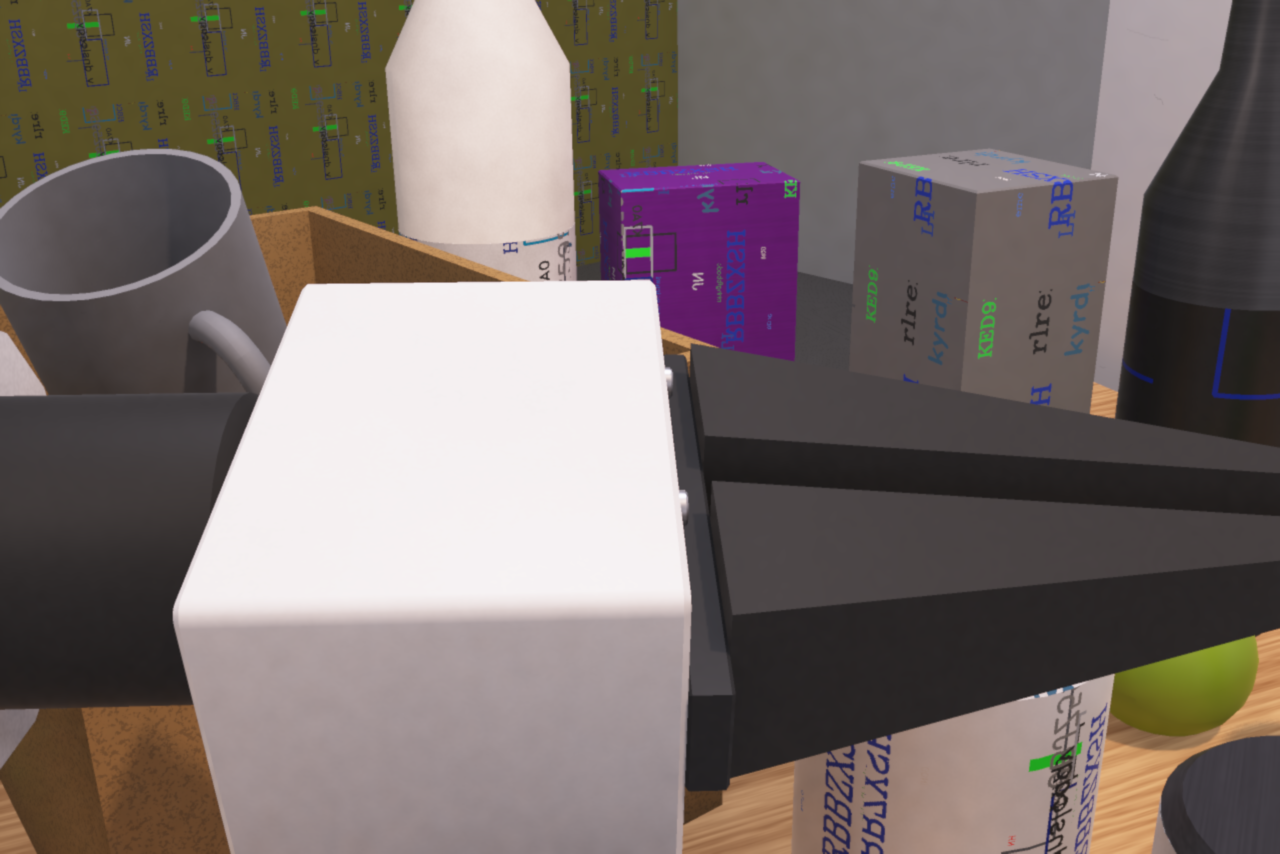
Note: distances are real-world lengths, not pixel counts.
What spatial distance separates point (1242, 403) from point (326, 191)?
319.8 centimetres

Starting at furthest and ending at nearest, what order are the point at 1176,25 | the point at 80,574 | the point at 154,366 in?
the point at 1176,25, the point at 154,366, the point at 80,574

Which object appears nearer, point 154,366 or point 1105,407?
point 154,366

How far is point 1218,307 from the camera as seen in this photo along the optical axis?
0.502 meters

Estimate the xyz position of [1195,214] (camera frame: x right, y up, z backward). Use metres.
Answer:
(0.217, 0.083, -0.498)

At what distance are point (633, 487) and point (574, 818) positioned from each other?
45 millimetres

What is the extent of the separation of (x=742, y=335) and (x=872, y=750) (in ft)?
1.226

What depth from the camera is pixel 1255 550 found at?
7.34 inches

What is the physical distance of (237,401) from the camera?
189 mm

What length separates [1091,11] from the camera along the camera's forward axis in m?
3.095

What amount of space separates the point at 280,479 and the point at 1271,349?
448 millimetres

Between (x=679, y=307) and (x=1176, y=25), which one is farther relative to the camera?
(x=1176, y=25)

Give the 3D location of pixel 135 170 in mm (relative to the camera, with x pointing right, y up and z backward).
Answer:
(-166, 85, -420)

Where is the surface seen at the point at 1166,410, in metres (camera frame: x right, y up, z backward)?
(0.218, 0.007, -0.527)

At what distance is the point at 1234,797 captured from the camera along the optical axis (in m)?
0.283

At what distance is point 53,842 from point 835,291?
11.555 ft

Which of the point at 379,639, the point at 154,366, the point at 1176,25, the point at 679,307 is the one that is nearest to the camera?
the point at 379,639

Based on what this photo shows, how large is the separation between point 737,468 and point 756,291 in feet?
1.577

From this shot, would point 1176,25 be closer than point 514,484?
No

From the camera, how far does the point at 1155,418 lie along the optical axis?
0.533 meters

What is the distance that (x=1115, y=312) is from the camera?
89.3cm

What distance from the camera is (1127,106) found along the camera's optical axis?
0.854 metres

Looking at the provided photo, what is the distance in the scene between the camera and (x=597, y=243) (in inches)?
163.42
